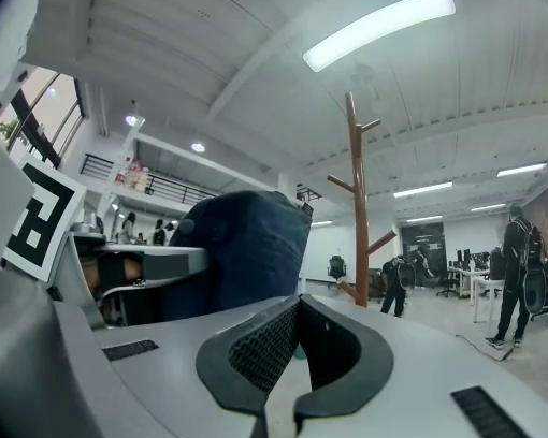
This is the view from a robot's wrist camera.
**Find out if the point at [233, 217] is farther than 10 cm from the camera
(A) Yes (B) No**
A

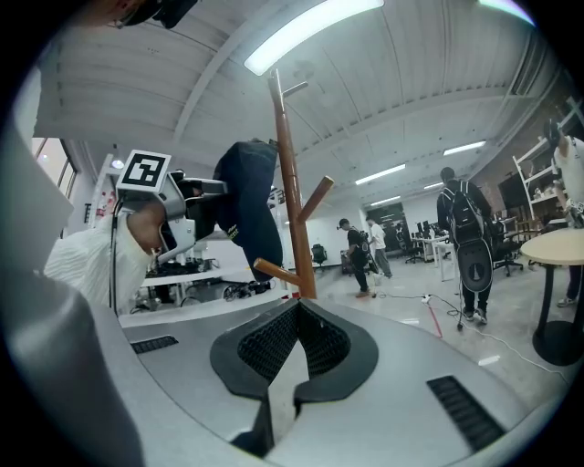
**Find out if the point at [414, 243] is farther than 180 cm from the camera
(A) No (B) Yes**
B

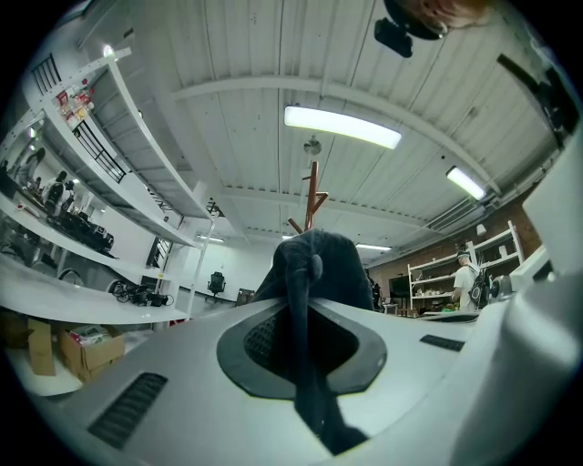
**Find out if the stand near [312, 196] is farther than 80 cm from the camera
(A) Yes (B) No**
B

